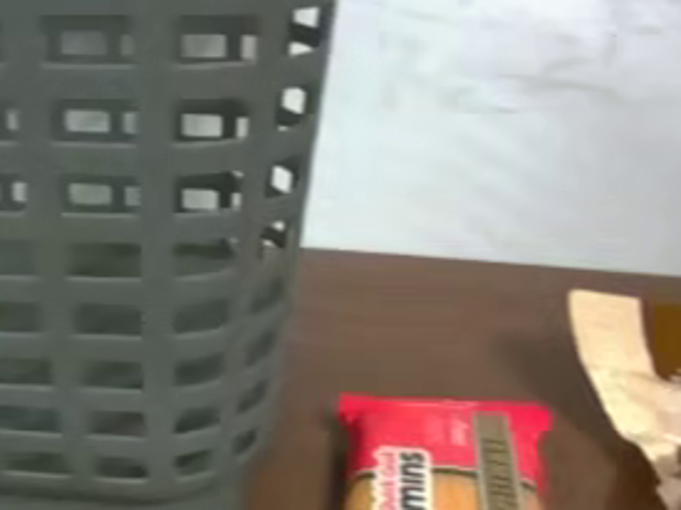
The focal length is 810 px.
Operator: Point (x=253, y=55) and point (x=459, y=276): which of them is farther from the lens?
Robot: point (x=459, y=276)
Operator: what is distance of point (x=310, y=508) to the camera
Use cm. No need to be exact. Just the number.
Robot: 36
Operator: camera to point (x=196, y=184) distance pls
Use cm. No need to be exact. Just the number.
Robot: 25
